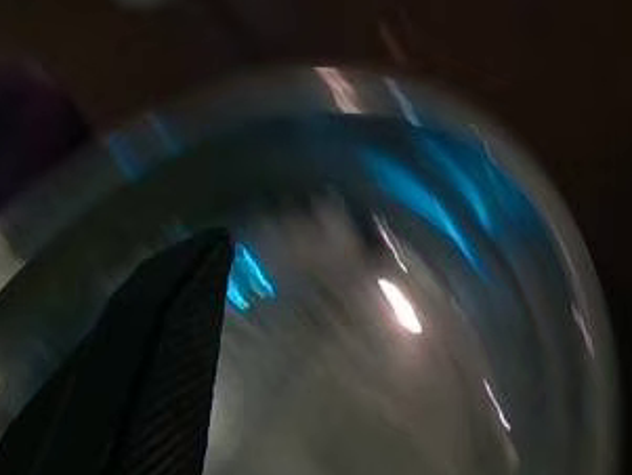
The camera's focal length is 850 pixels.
(1) Is pixel (219, 326) further back in the scene than pixel (242, 467)?
Solution: No.
(2) Camera distance of pixel (320, 339)?
Solution: 0.222 m.
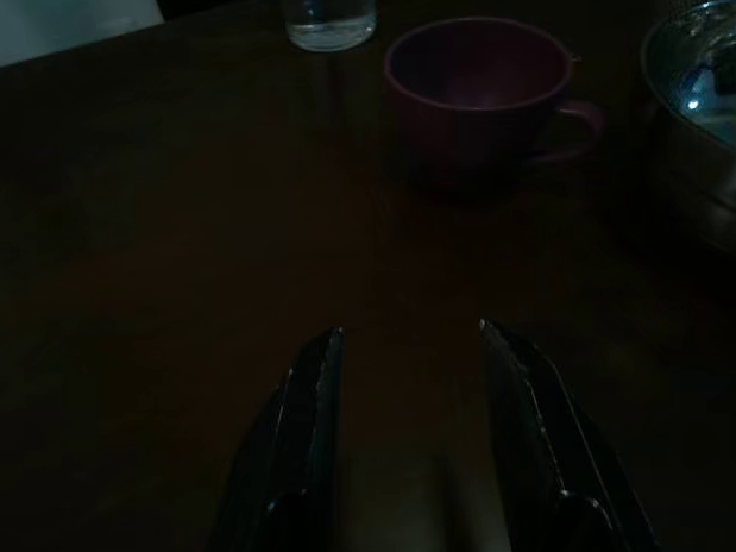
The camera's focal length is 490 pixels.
(3) Is pixel (315, 121) further back in the scene than pixel (12, 476)?
Solution: Yes.
(4) Camera distance of pixel (129, 499)?
Solution: 0.189 m.
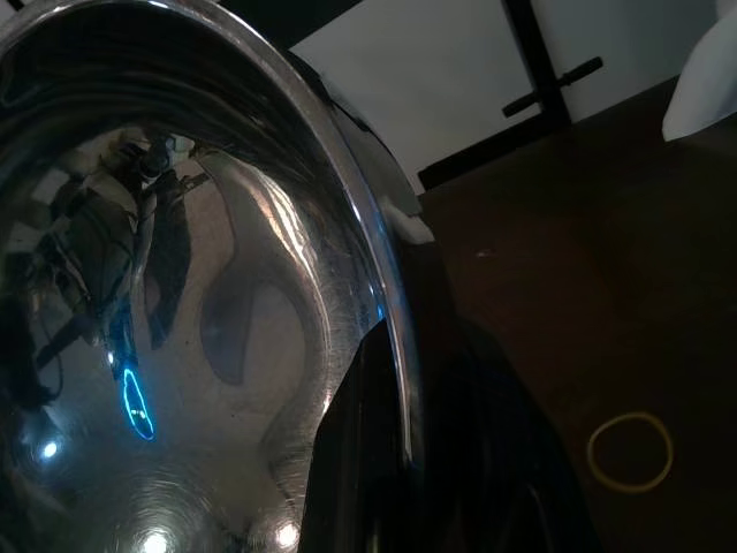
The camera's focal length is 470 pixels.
(5) Is pixel (197, 334) further back in the scene than pixel (171, 75)?
Solution: Yes.
(6) Camera distance of pixel (275, 495)?
Solution: 0.132 m.
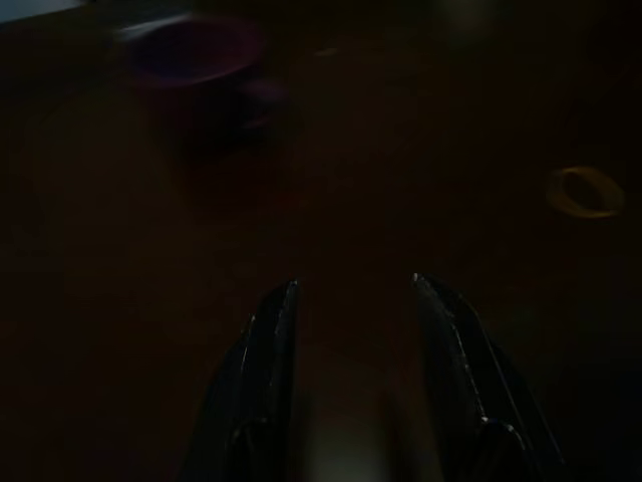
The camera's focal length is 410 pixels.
(7) Camera distance of pixel (627, 181)?
Solution: 0.258 m.
